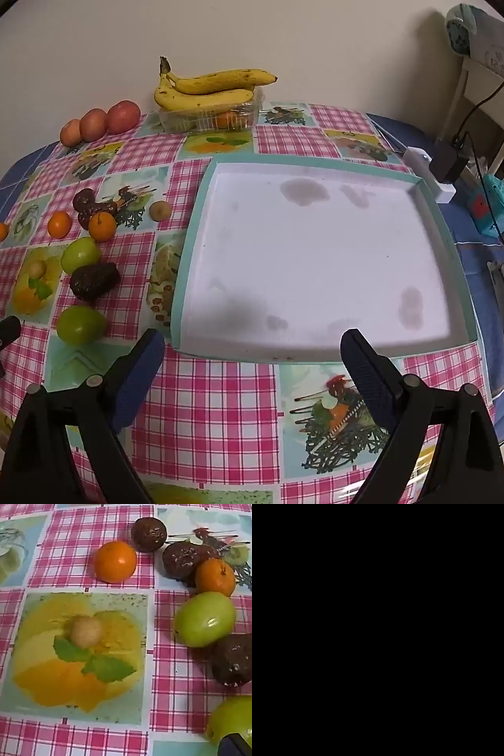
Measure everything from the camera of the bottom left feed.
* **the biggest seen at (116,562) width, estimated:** 0.039 m
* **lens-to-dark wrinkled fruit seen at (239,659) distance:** 0.168 m
